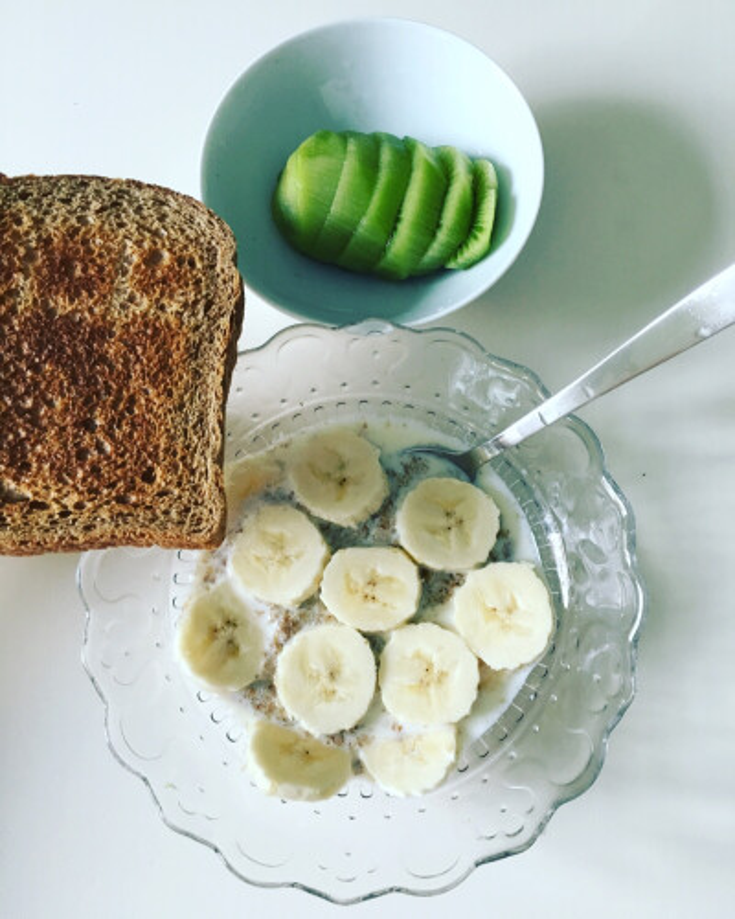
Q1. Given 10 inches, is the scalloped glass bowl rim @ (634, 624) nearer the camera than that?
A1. no

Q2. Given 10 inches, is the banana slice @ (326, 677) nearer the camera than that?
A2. no

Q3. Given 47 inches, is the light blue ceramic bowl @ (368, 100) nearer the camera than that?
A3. yes

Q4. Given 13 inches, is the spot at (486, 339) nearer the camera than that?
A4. no

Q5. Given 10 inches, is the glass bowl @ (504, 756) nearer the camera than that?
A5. no

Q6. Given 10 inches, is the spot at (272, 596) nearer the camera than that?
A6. no

